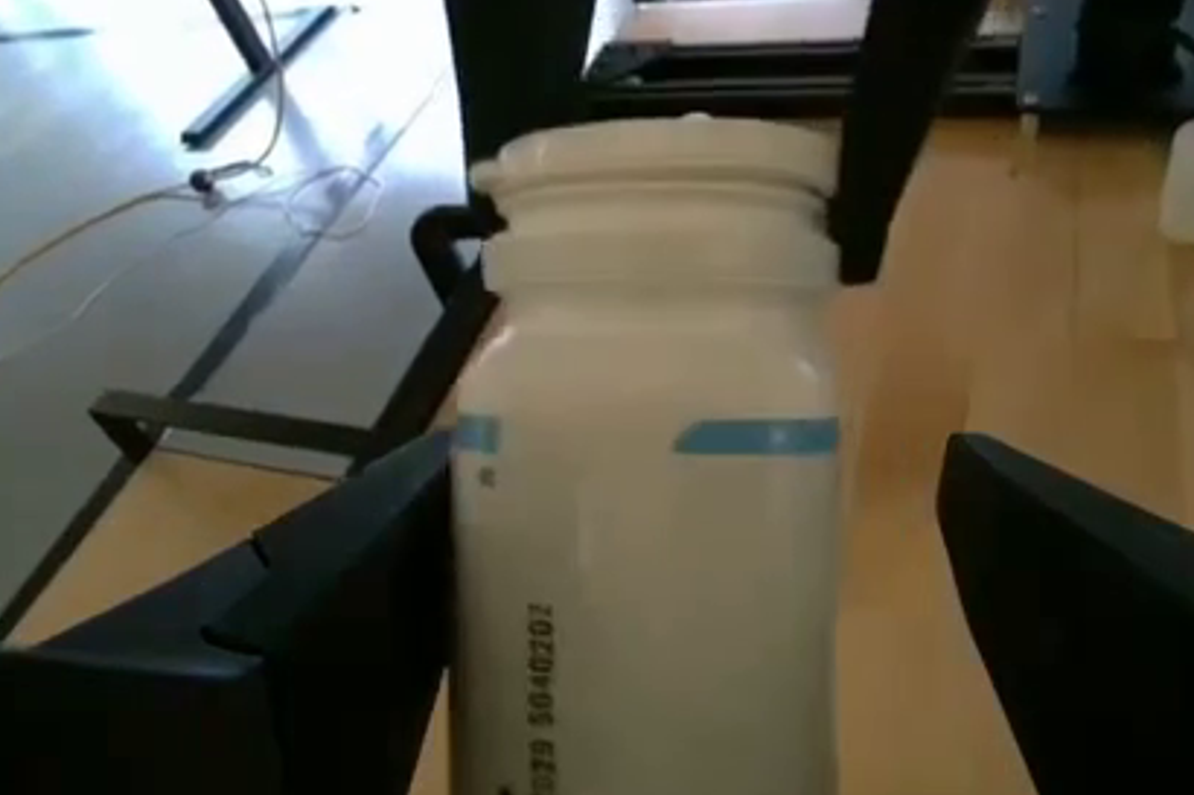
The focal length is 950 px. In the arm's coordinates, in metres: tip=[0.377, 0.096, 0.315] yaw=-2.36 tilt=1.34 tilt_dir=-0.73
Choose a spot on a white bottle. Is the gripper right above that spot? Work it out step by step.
White bottle: pixel (650, 432)
Going straight down, the gripper lands at: (715, 476)
Gap right in the picture ≈ -0.002 m
Gap up in the picture ≈ -0.019 m, ignoring height (the point only appears above the landing spot because of the viewpoint)
Picture right, in the arm's axes = (cos(yaw), sin(yaw)) = (cos(-2.36), sin(-2.36)) = (-0.710, -0.704)
Picture up, in the arm's axes = (-sin(yaw), cos(yaw)) = (0.704, -0.710)
Move = gap right · picture right + gap up · picture up = -0.002 · (-0.710, -0.704) + (-0.019) · (0.704, -0.710) = (-0.012, 0.015) m
Goal = tip + move = (0.377, 0.096) + (-0.012, 0.015) = (0.365, 0.111) m
Length of the move = √((-0.012)² + 0.015²) = 0.019 m
Lined up (within 0.02 m)? 0.019 < 0.02, so yes
